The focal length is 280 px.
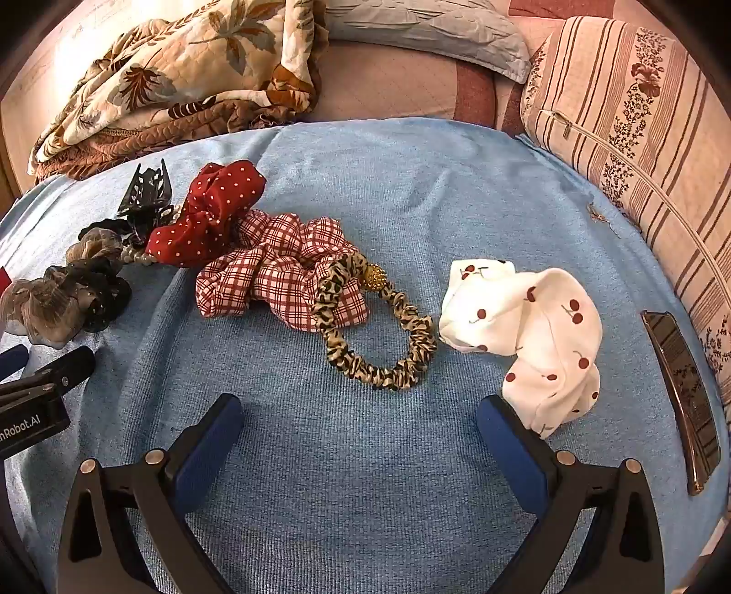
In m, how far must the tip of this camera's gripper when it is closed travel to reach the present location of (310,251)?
0.07

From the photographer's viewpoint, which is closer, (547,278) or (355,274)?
(547,278)

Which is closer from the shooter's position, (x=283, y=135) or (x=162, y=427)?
(x=162, y=427)

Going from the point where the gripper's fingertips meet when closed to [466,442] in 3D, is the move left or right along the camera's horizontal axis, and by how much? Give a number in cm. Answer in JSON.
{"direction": "right", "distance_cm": 4.2}

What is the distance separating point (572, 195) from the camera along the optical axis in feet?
0.84

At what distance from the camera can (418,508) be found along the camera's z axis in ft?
0.27

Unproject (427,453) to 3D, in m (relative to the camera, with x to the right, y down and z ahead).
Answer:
(0.026, 0.054, 0.097)

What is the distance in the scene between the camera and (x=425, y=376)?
0.12 m

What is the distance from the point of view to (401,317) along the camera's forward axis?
0.433 feet

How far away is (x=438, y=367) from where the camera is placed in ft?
0.40

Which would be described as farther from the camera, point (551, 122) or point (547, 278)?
point (551, 122)

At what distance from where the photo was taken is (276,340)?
0.13 metres

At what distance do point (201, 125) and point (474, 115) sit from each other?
19.19 inches

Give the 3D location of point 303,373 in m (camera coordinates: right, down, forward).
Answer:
(-0.025, 0.025, 0.118)

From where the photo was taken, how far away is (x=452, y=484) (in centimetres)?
8.9

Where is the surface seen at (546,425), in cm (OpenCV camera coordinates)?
(6.8, 4.1, 8.1)

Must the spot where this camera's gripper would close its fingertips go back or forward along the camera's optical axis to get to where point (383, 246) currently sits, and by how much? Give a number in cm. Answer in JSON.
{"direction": "forward", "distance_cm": 4.0}

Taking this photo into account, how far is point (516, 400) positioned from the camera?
0.09 meters

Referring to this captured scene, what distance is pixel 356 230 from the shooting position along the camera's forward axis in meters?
0.18

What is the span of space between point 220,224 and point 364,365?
0.10 m

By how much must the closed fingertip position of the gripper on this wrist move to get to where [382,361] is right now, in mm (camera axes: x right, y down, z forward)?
(9, -16, -6)

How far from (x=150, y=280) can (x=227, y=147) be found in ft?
0.76

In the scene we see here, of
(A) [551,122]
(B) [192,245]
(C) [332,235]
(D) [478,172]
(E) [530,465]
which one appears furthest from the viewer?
(A) [551,122]

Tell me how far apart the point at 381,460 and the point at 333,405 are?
29mm

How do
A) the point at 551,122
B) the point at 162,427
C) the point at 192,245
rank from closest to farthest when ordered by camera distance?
1. the point at 162,427
2. the point at 192,245
3. the point at 551,122

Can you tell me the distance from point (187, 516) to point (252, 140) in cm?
38.5

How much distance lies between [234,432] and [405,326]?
89 millimetres
